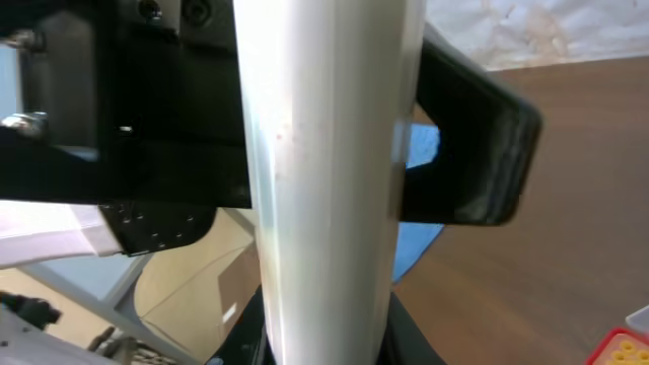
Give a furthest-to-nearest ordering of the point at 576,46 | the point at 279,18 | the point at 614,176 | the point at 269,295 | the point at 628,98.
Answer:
the point at 576,46
the point at 628,98
the point at 614,176
the point at 269,295
the point at 279,18

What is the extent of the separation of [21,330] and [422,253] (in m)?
0.449

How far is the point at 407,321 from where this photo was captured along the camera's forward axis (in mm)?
77

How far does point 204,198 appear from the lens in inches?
3.95

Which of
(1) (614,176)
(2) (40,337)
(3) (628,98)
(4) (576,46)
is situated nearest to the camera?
(2) (40,337)

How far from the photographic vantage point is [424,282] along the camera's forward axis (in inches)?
17.60

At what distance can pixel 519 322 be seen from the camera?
13.24 inches

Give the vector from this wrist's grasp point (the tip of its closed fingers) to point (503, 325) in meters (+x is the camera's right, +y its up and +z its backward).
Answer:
(0.189, -0.113, -0.247)

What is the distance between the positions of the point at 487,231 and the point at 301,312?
437 mm

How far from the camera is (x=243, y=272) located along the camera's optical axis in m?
0.835

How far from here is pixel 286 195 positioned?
0.055m

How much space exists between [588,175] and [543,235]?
0.096 m

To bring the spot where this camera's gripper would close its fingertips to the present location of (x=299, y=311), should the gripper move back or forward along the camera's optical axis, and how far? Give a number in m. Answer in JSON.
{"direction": "back", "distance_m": 0.034}

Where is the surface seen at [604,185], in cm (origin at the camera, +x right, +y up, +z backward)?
(32.3, 0.0, -37.7)

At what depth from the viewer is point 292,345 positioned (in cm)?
6.7

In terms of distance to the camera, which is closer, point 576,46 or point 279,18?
point 279,18

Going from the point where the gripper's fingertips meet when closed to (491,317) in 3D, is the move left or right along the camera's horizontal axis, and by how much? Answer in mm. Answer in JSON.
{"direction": "right", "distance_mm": 182}

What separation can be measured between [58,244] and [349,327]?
0.750 ft

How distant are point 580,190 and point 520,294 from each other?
0.151 metres

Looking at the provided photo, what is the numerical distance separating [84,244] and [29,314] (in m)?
0.162

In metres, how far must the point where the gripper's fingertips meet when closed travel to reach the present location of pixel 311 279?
0.042

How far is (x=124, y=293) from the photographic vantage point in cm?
118.5

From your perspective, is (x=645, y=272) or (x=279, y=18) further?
(x=645, y=272)

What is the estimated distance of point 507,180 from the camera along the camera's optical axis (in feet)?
0.253

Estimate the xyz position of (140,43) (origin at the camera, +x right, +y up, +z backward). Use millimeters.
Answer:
(-47, 36, -84)

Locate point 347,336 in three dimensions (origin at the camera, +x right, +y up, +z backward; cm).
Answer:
(0.5, -3.0, -6.5)

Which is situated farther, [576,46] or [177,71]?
[576,46]
